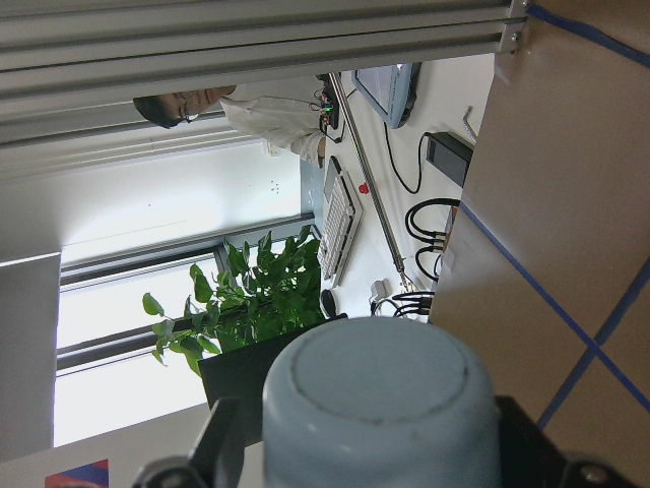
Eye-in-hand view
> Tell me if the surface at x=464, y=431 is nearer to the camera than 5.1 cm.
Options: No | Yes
No
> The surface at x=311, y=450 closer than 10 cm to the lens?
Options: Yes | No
No
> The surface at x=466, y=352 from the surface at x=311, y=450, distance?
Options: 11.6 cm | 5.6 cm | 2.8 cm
5.6 cm
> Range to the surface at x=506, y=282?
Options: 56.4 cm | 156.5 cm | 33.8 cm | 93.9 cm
56.4 cm
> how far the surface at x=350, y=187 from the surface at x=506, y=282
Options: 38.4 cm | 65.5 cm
65.5 cm
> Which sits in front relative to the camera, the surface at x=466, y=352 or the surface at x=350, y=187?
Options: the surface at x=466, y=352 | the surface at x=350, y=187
the surface at x=466, y=352
